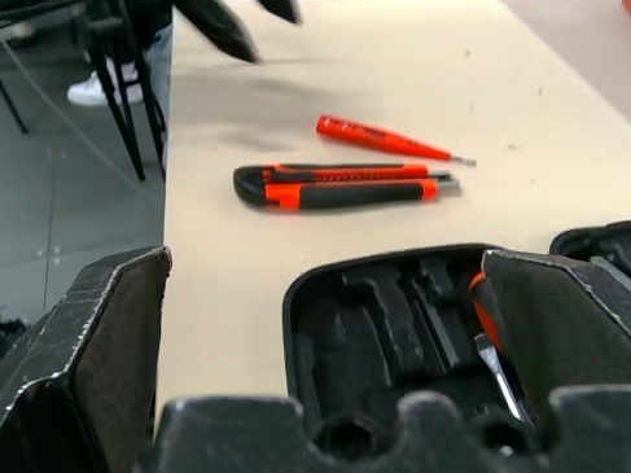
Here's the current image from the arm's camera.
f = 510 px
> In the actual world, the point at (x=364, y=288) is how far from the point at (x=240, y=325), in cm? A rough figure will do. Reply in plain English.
Straight-line distance, the point at (x=364, y=288) to the point at (x=240, y=325): 7 centimetres.
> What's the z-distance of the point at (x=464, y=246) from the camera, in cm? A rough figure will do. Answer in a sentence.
The camera sees the point at (x=464, y=246) at a depth of 28 centimetres.
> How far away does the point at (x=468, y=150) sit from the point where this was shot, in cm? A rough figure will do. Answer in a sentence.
In camera coordinates, the point at (x=468, y=150) has a depth of 39 centimetres.
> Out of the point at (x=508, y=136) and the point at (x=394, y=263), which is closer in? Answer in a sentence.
Of the point at (x=508, y=136) and the point at (x=394, y=263), the one in front from the camera's view is the point at (x=394, y=263).
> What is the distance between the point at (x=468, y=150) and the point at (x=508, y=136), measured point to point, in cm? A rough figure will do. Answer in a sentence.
The real-world distance between the point at (x=468, y=150) and the point at (x=508, y=136) is approximately 4 centimetres.
